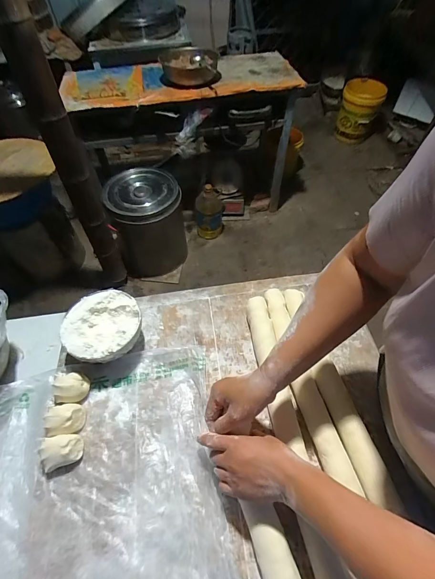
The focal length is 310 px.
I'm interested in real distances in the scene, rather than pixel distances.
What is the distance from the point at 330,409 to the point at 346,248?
27.5 centimetres

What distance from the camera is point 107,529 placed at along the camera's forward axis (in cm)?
43.8

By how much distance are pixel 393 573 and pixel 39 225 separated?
175.3 centimetres

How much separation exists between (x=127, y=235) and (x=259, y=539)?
1492 millimetres

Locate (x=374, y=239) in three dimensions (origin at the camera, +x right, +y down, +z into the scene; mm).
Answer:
(175, -55, 341)

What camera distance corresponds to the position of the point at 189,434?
1.670 ft

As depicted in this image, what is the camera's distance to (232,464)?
0.40 metres

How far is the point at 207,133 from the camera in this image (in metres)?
1.61

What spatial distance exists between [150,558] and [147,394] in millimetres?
223

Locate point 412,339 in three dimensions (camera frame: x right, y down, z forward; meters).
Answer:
(0.177, 0.045, 0.277)

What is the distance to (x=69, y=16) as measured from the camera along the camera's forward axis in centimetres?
206.9

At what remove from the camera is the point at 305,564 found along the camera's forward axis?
40.5 cm

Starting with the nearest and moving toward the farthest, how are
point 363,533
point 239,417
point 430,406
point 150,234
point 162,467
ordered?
point 430,406 → point 363,533 → point 239,417 → point 162,467 → point 150,234

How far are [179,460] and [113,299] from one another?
31.3 cm

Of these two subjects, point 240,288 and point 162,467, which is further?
point 240,288

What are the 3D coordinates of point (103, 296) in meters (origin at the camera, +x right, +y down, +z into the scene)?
(-0.224, 0.015, 0.605)

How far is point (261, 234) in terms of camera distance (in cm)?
200.3

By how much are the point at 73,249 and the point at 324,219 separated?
1.60 meters

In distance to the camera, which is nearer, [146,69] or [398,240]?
[398,240]

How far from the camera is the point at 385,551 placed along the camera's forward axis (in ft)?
0.90

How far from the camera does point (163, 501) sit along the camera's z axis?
0.45m

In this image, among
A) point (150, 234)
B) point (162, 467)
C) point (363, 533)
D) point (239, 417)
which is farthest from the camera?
point (150, 234)
